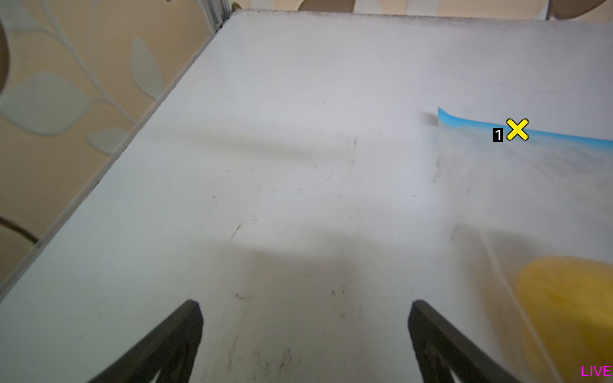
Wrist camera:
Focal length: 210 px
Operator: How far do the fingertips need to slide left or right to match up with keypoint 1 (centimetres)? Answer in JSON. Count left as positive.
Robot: {"left_cm": -19.5}
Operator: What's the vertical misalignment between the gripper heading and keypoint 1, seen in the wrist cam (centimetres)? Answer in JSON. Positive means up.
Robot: {"up_cm": 4.8}
